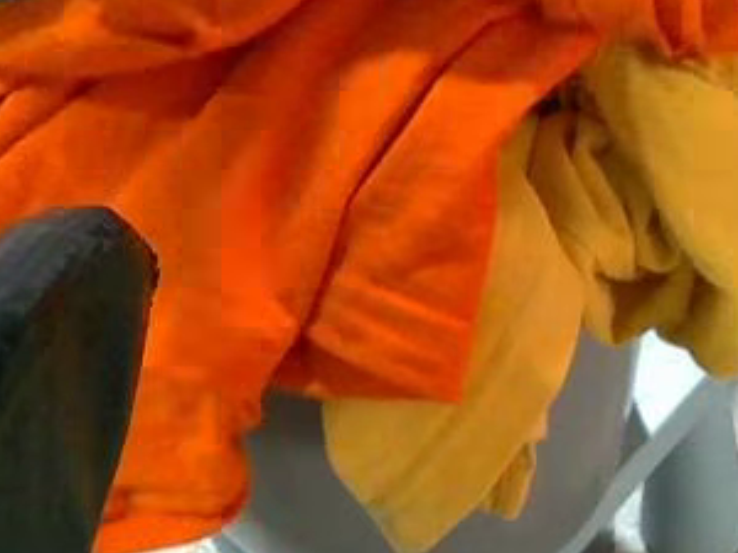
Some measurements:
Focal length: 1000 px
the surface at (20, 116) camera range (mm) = 275
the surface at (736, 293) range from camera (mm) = 255
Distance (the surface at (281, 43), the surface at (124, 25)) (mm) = 39
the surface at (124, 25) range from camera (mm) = 253
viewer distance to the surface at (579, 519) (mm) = 519
